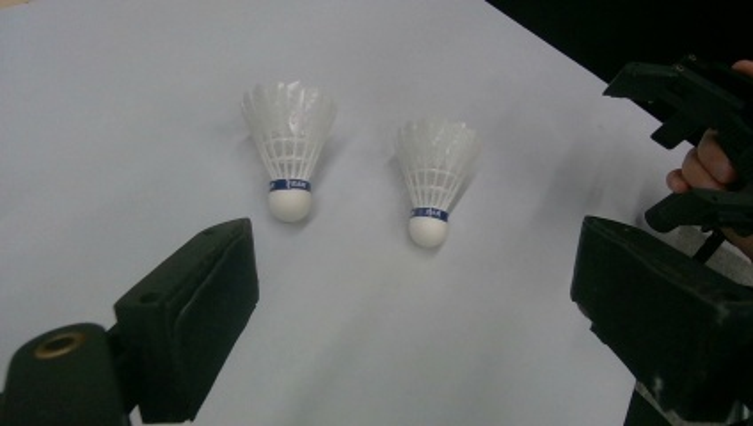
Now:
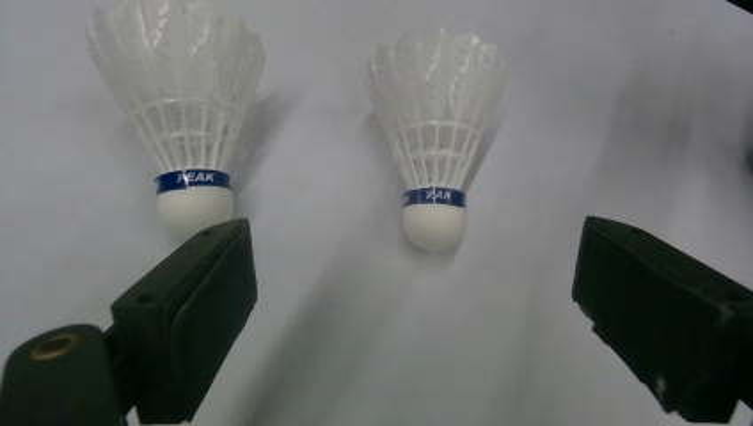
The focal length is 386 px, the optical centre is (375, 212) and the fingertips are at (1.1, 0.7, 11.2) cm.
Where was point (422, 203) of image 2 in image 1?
[422, 216]
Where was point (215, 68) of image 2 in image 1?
[315, 123]
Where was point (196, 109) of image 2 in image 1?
[301, 145]
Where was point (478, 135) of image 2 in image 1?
[460, 181]
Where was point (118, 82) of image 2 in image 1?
[258, 124]
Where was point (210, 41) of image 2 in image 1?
[314, 109]
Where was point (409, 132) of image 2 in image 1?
[419, 173]
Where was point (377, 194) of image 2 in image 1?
[393, 209]
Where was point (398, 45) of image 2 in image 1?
[420, 122]
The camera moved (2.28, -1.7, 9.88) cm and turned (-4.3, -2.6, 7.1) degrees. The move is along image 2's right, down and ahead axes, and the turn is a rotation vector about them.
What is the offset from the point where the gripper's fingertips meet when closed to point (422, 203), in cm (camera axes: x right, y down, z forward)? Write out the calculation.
Match in image 1: (422, 216)
Lens distortion: small
Corrected for the turn = (422, 216) rotated by (4.3, 2.6, -7.1) degrees = (438, 180)
Shift in y = 180 − 203 = -23 px
Pixels from centre = 180 − 212 = -32 px
Depth = (focal length × move down − pixels from centre × move ahead) ÷ shift = (386 × (-1.7) − (-32) × 9.88) ÷ (-23) = (-656.2 − (-316.16)) ÷ (-23) = -340.04 ÷ (-23) = 14.8 cm
Right of the camera = (x − centre x) × depth ÷ focal length = (422 − 375) × 14.8 ÷ 386 = 1.8 cm
Down from the camera = (y − centre y) × depth ÷ focal length = (203 − 212) × 14.8 ÷ 386 = -0.3 cm
Offset = (right, down, depth) − fingertips = (1.8, -0.3, 14.8) − (1.1, 0.7, 11.2) = (0.7, -1.0, 3.6) cm
Would the fingertips close on that exact spot? no
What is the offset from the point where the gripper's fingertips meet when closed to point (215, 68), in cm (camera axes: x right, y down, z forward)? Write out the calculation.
Match in image 1: (315, 123)
Lens distortion: small
Corrected for the turn = (315, 123) rotated by (4.3, 2.6, -7.1) degrees = (319, 100)
Shift in x = 319 − 215 = 104 px
Pixels from centre = 319 − 375 = -56 px
Depth = (focal length × move right − pixels from centre × move ahead) ÷ shift = (386 × 2.28 − (-56) × 9.88) ÷ 104 = (880.08 − (-553.28)) ÷ 104 = 1433.36 ÷ 104 = 13.8 cm
Right of the camera = (x − centre x) × depth ÷ focal length = (215 − 375) × 13.8 ÷ 386 = -5.7 cm
Down from the camera = (y − centre y) × depth ÷ focal length = (68 − 212) × 13.8 ÷ 386 = -5.1 cm
Offset = (right, down, depth) − fingertips = (-5.7, -5.1, 13.8) − (1.1, 0.7, 11.2) = (-6.8, -5.8, 2.6) cm
Would the fingertips close on that exact spot? no
